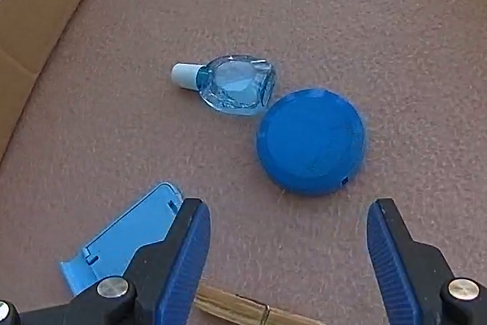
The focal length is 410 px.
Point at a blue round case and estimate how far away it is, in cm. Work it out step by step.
Pixel: (310, 142)
Opposite edges: (257, 130), (365, 152)
Span in the image = √((365 − 257)² + (152 − 130)²) = 110 px
Actual span ≈ 5.0 cm
Distance = focal length × actual span ÷ span in the image = 410 × 5.0 ÷ 110 = 18.6 cm
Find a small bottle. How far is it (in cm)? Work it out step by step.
Pixel: (232, 83)
Opposite edges: (223, 56), (223, 113)
Span in the image = 113 − 56 = 57 px
Actual span ≈ 2.9 cm
Distance = focal length × actual span ÷ span in the image = 410 × 2.9 ÷ 57 = 20.9 cm
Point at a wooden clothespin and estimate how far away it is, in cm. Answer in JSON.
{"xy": [261, 319], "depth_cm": 15.2}
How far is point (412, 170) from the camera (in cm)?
18.2
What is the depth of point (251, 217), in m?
0.185
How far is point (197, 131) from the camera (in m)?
0.209
